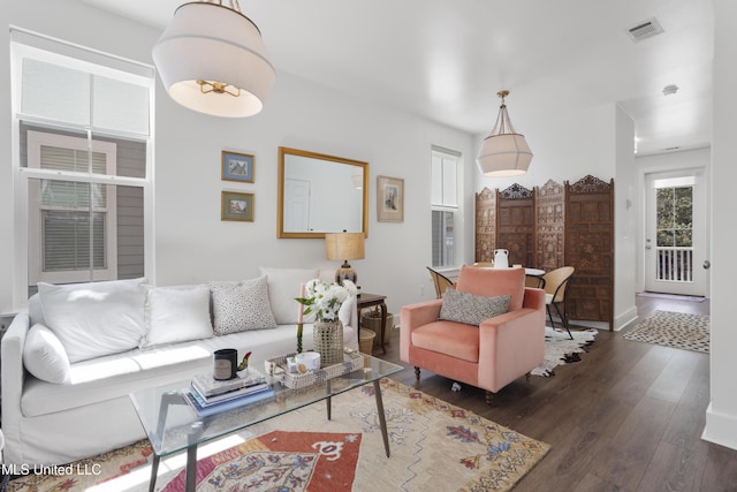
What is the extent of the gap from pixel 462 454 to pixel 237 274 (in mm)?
2423

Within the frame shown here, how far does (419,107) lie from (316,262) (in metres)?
2.48

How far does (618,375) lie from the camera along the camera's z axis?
3250mm

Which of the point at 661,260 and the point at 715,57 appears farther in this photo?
the point at 661,260

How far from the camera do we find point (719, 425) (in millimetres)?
2184

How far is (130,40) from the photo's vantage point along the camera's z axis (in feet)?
9.56

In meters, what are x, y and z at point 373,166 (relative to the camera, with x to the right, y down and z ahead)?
(0.06, -0.99, 4.66)

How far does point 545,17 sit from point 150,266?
3.72 m

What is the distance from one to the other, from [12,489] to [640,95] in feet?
20.9

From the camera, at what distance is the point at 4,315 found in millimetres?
2479

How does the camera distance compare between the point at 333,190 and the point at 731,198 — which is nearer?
the point at 731,198

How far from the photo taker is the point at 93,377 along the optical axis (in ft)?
6.68

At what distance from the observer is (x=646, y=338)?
14.4 feet

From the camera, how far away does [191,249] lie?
3223 mm

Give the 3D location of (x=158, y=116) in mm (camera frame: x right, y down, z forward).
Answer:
(-1709, -1049, 3041)

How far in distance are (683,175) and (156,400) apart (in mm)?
9298

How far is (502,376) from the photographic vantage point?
2.64 meters

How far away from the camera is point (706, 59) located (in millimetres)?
3570

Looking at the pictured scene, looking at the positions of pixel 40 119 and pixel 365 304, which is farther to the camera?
pixel 365 304

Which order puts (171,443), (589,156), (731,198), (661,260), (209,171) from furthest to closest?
(661,260)
(589,156)
(209,171)
(731,198)
(171,443)

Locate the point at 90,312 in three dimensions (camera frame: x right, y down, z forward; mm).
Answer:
(-1750, 420, 2354)

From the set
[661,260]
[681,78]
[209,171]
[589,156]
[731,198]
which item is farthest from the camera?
[661,260]

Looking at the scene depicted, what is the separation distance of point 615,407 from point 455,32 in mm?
3112
